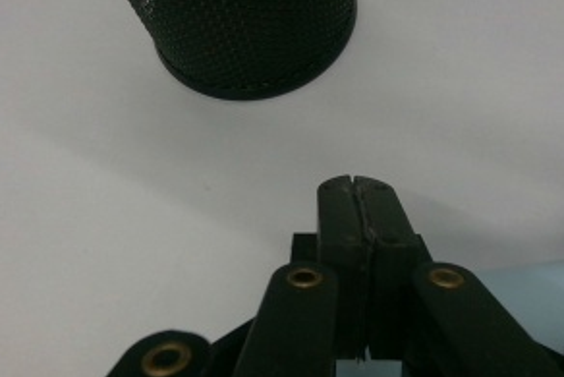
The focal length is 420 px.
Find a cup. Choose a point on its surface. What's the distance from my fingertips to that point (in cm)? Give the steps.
Where the fingertips would meet: pixel (349, 209), depth ≈ 11.2 cm
Cup: pixel (246, 20), depth ≈ 12.5 cm
Ahead = object depth - fingertip depth = 12.5 - 11.2 = 1.3 cm
Right of the fingertips ≈ -3.0 cm
Down from the fingertips ≈ -5.6 cm
Total distance = sqrt(ahead^2 + right^2 + down^2) = sqrt(1.3^2 + (-3.0)^2 + (-5.6)^2) = 6.5 cm
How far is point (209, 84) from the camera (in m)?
0.153
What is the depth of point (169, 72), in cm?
16.5
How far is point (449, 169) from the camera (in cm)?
13.9
